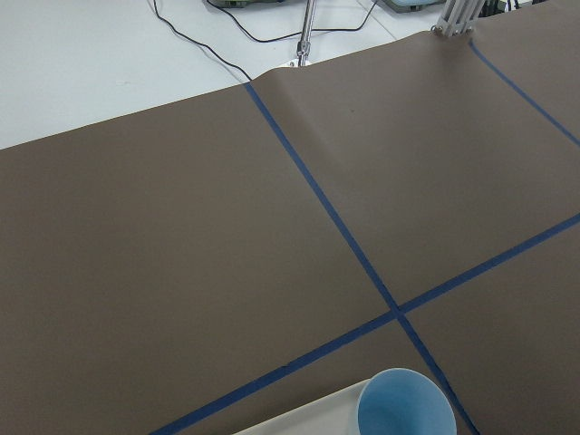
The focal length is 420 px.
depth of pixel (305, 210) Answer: 51.7 centimeters.
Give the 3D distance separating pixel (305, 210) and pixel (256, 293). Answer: 12.3 centimeters.
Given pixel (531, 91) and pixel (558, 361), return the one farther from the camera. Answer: Pixel (531, 91).
